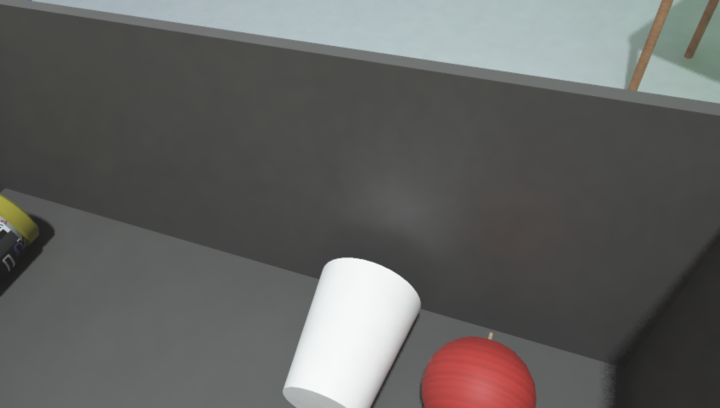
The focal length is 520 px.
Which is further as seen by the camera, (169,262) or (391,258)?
(169,262)

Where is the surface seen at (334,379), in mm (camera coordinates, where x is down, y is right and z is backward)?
(103, -15, -303)

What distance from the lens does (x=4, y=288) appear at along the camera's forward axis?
44.2 centimetres

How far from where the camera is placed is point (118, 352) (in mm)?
395

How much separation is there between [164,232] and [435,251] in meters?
0.26

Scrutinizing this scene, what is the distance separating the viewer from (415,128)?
268 mm

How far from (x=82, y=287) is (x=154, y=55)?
0.783 feet

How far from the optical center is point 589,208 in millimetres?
265

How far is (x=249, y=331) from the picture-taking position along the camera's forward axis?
39.9 cm

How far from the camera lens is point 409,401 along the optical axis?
1.164ft

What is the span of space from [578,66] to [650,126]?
1804 mm

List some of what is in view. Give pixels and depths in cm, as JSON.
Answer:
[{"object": "cup", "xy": [351, 335], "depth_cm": 31.7}]

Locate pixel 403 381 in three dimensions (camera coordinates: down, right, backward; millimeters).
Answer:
(125, 31, -365)

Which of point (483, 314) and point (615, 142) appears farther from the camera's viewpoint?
point (483, 314)

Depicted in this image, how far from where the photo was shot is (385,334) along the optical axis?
0.33 m

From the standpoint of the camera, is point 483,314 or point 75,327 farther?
point 75,327

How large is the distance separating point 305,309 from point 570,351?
0.651 feet

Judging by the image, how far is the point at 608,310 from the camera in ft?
1.05
